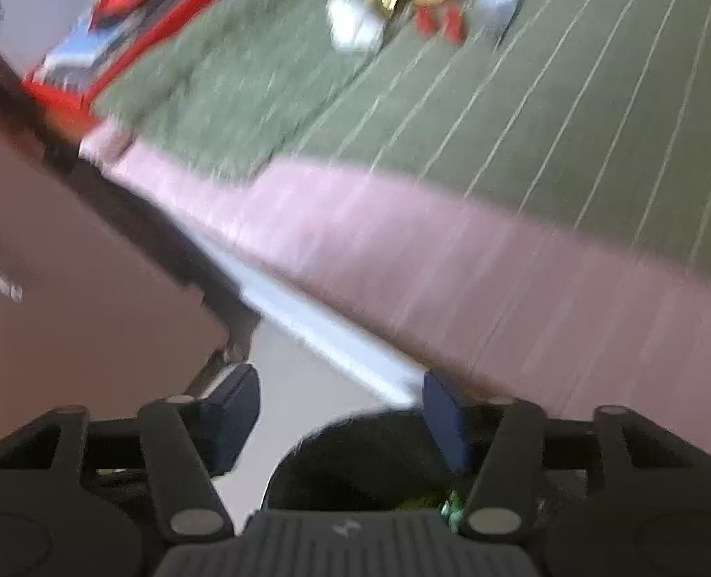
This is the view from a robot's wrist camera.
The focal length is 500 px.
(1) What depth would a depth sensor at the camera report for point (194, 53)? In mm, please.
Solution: 408 mm
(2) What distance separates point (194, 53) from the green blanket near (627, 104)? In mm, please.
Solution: 357 mm
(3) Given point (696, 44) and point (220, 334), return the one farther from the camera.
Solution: point (220, 334)
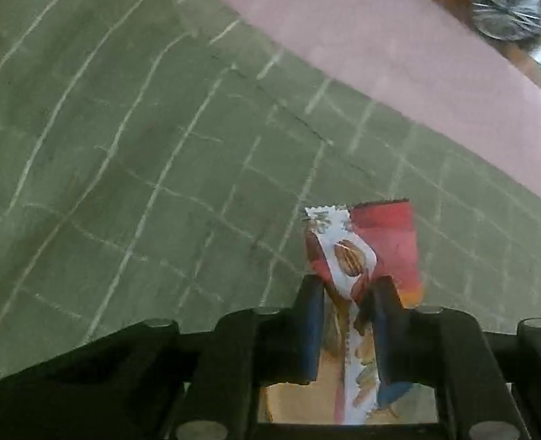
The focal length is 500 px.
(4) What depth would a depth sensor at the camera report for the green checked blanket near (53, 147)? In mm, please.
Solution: 174 mm
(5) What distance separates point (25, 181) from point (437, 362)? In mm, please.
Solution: 147 mm
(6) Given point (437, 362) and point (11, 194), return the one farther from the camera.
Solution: point (11, 194)
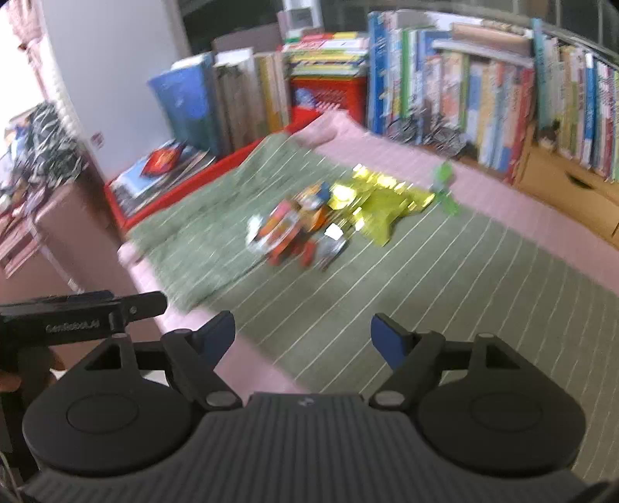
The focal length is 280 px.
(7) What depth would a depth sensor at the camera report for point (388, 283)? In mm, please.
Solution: 343 mm
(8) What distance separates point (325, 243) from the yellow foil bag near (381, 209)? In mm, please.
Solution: 90 mm
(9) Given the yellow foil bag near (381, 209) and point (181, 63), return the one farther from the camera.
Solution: point (181, 63)
